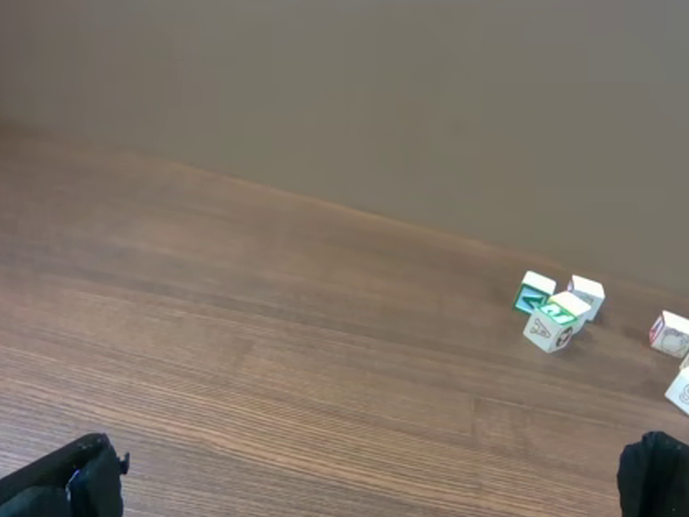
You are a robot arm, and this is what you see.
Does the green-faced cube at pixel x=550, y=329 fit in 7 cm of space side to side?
Yes.

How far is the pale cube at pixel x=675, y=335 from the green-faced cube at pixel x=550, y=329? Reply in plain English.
Best guess: 13.8 cm.

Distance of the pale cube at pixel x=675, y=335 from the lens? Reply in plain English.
The depth is 49.5 cm.

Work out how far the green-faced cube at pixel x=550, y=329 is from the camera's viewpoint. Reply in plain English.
About 45.3 cm.

